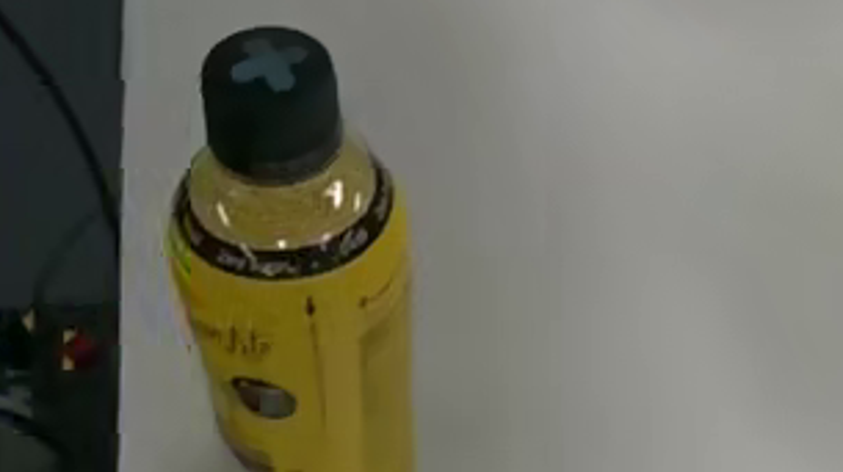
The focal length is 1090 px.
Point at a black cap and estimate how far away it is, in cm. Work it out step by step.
Pixel: (266, 106)
Endpoints: (261, 27), (280, 181)
Apparent span = sqrt((280 - 261)^2 + (181 - 27)^2) = 155 px
Physical span ≈ 3.6 cm
Distance = focal length * physical span / apparent span = 1090 * 3.6 / 155 = 25.3 cm
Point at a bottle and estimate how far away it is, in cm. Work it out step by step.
Pixel: (291, 266)
Endpoints: (184, 301), (408, 295)
Apparent span = sqrt((408 - 184)^2 + (301 - 295)^2) = 224 px
Physical span ≈ 5.7 cm
Distance = focal length * physical span / apparent span = 1090 * 5.7 / 224 = 27.7 cm
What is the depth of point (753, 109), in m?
0.552
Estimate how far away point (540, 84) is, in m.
0.554
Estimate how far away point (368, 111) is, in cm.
53.1
